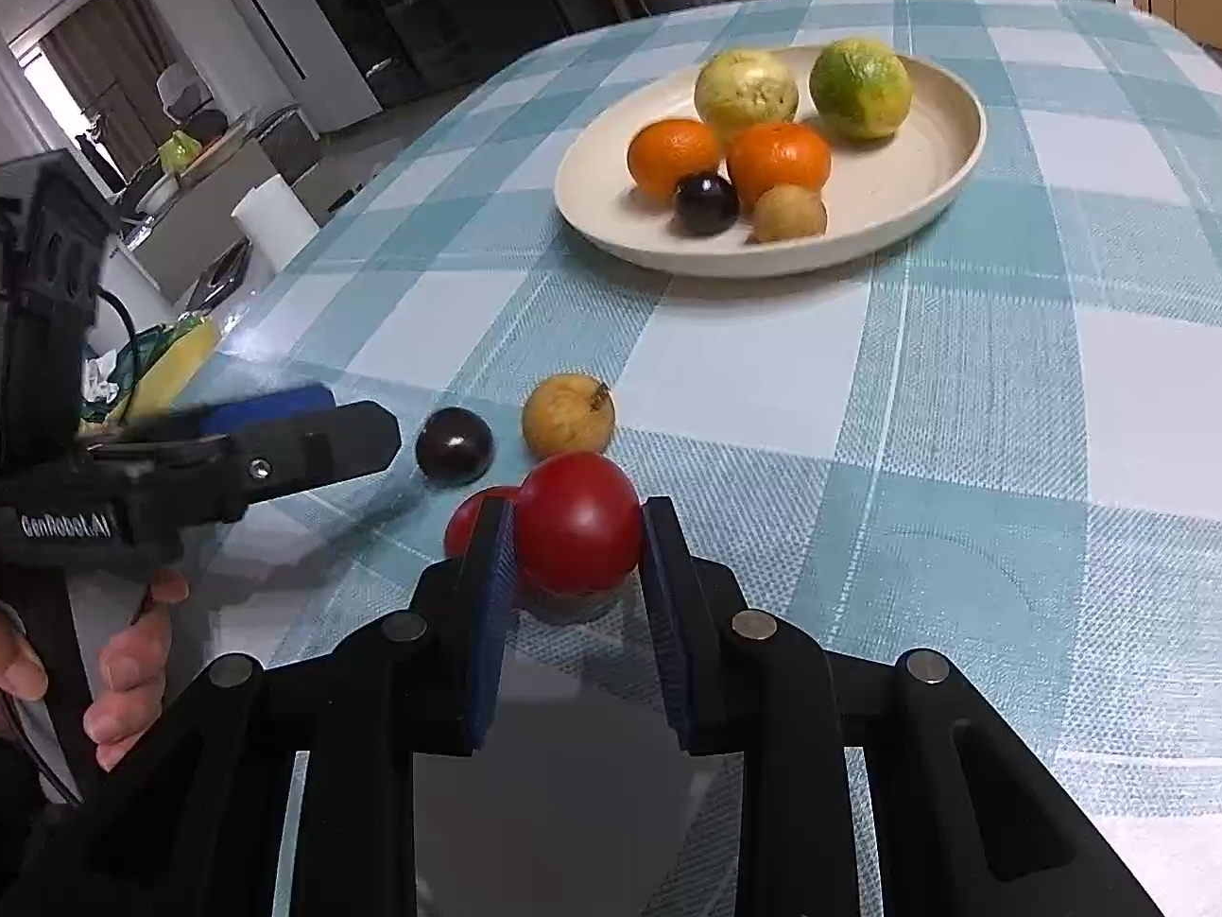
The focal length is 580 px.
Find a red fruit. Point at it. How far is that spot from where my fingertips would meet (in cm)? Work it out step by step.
Where the fingertips would meet: at (579, 536), depth ≈ 12.9 cm
Red fruit: at (579, 522), depth ≈ 11.0 cm
Ahead = object depth - fingertip depth = 11.0 - 12.9 = -1.9 cm
Right of the fingertips ≈ 0.0 cm
Down from the fingertips ≈ -0.8 cm
Distance = √(ahead² + right² + down²) = √((-1.9)² + 0.0² + (-0.8)²) = 2.1 cm
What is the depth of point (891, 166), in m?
0.213
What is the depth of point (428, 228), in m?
0.355
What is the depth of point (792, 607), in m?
0.125
